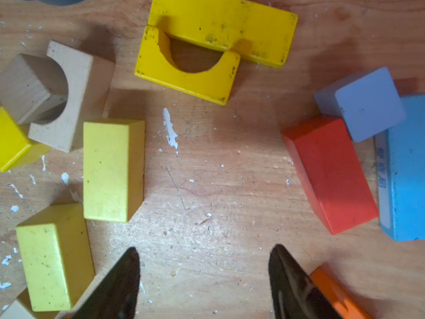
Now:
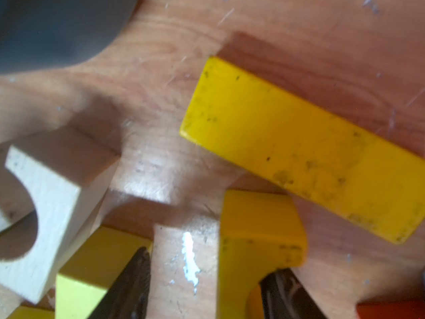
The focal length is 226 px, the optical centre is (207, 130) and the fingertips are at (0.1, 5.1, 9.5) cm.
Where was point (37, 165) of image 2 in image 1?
[66, 48]
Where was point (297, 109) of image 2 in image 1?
out of view
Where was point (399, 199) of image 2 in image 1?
[275, 35]
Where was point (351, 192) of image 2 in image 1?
[248, 37]
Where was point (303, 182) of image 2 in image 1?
[222, 38]
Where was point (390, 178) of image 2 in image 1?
[267, 23]
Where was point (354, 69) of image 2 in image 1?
out of view
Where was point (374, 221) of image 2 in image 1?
[266, 53]
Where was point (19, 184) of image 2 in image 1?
[55, 65]
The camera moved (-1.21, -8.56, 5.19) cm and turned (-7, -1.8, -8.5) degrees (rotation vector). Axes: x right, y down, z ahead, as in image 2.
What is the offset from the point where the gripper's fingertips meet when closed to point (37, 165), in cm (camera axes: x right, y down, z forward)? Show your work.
Match in image 1: (66, 48)
Lens distortion: small
With the camera's turn undone = (66, 48) rotated by (7, 1.8, 8.5) degrees = (84, -4)
Shift in y = -4 - 165 = -169 px
Pixels from centre = -4 - 130 = -134 px
Depth = (focal length * move down - pixels from centre * move ahead) / shift = (226 * (-8.56) - (-134) * 5.19) / (-169) = (-1934.56 - (-695.46)) / (-169) = -1239.1 / (-169) = 7.3 cm
Right of the camera = (x - centre x) * depth / focal length = (37 - 207) * 7.3 / 226 = -5.5 cm
Down from the camera = (y - centre y) * depth / focal length = (165 - 130) * 7.3 / 226 = 1.1 cm
From the fingertips = (right, down, depth) - fingertips = (-5.5, 1.1, 7.3) - (0.1, 5.1, 9.5) = (-5.6, -4.0, -2.2) cm
If I closed now, would that point be between the fingertips? no
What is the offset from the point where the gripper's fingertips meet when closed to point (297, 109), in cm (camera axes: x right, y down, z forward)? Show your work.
Match in image 1: out of view, so can't triangulate
Depth by eye ≈ 7.6 cm
Right of the camera = (x - centre x) * depth / focal length = (297 - 207) * 7.6 / 226 = 3.0 cm
Down from the camera = (y - centre y) * depth / focal length = (109 - 130) * 7.6 / 226 = -0.7 cm
From the fingertips = (right, down, depth) - fingertips = (3.0, -0.7, 7.6) - (0.1, 5.1, 9.5) = (2.9, -5.8, -1.9) cm
If I closed now, would that point be between the fingertips? no
